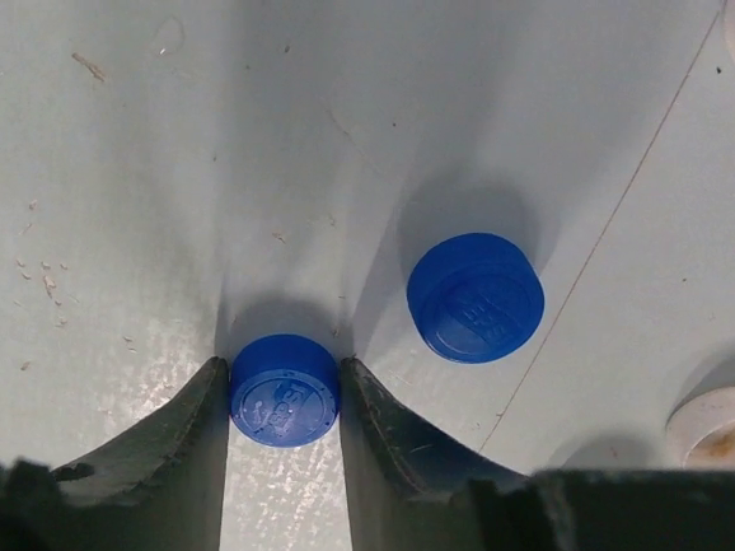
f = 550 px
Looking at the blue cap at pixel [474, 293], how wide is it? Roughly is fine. approximately 1 inch
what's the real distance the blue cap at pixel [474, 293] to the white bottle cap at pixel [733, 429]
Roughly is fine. approximately 4 inches
